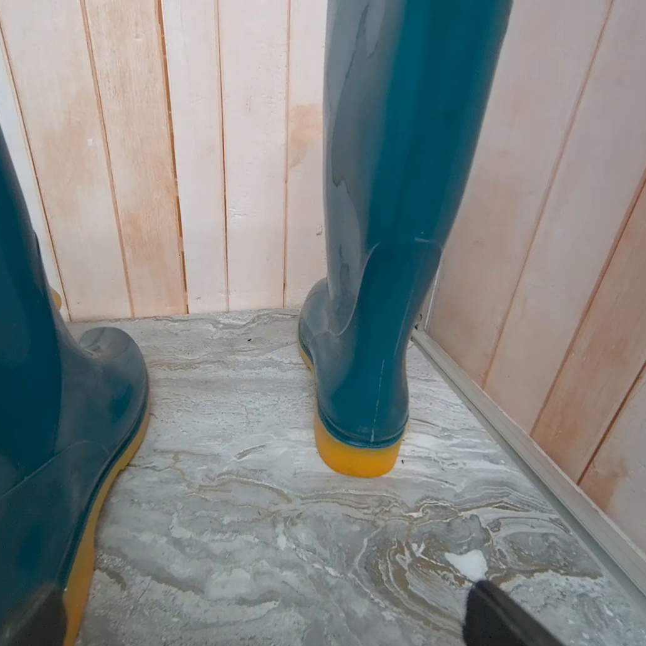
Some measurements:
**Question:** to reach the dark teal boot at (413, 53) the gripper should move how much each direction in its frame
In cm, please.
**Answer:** Right by 5.2 centimetres, up by 11.6 centimetres, forward by 12.1 centimetres.

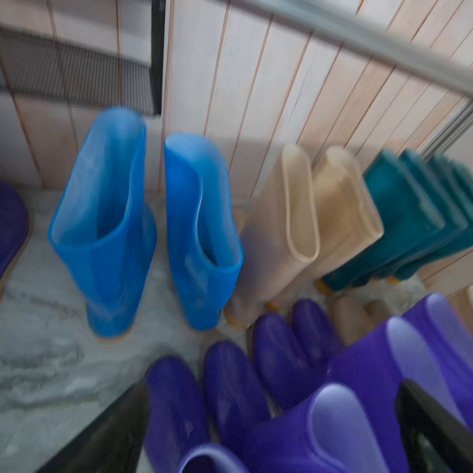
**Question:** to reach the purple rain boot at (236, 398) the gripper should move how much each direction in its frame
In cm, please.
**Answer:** Left by 5.0 centimetres, down by 25.3 centimetres, forward by 17.0 centimetres.

